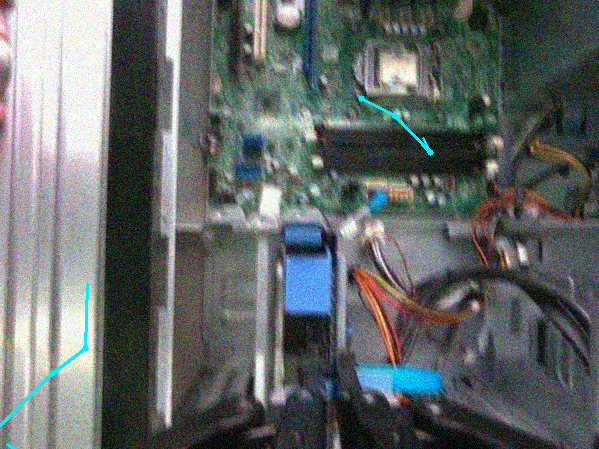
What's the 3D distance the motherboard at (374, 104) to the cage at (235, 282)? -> 19.6 centimetres
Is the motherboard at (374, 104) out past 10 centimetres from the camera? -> yes
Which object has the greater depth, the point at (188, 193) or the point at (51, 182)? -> the point at (51, 182)
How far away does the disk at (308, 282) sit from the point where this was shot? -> 17.1 centimetres
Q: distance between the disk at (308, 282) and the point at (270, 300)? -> 2.2 centimetres
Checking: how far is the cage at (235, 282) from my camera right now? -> 32.5 centimetres
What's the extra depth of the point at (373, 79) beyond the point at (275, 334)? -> 13.4 centimetres
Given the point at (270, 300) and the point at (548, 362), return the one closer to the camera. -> the point at (270, 300)
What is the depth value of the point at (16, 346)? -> 32.6 centimetres
